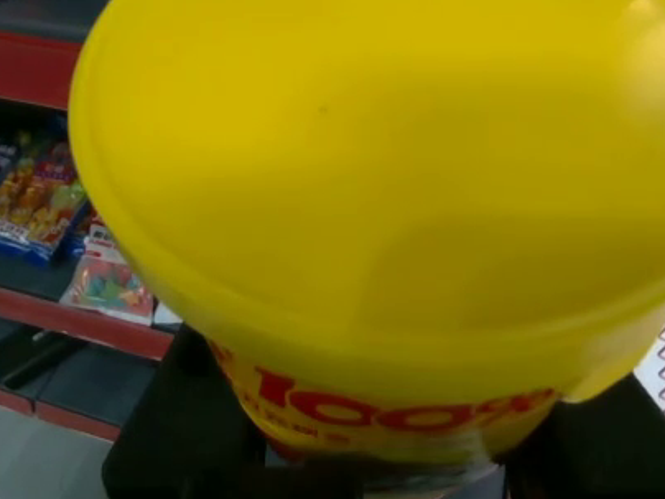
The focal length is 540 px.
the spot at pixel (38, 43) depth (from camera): 31.2 cm
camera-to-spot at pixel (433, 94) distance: 6.0 cm
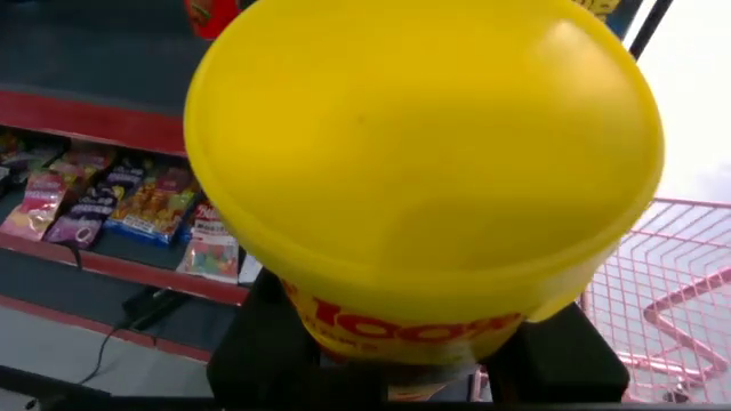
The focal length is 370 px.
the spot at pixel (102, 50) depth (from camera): 46.8 cm
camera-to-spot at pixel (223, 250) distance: 73.5 cm
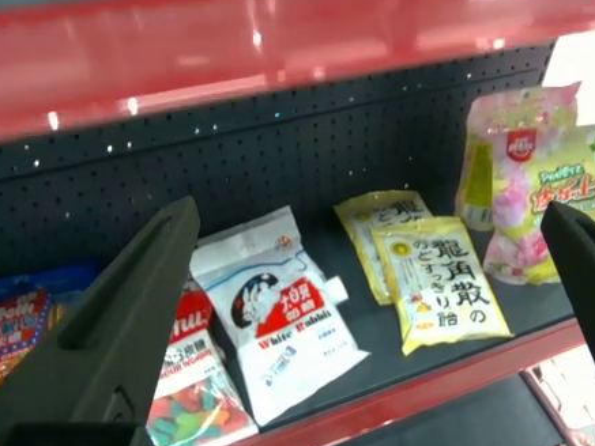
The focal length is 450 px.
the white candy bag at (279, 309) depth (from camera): 51.3 cm
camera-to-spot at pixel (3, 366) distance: 49.8 cm
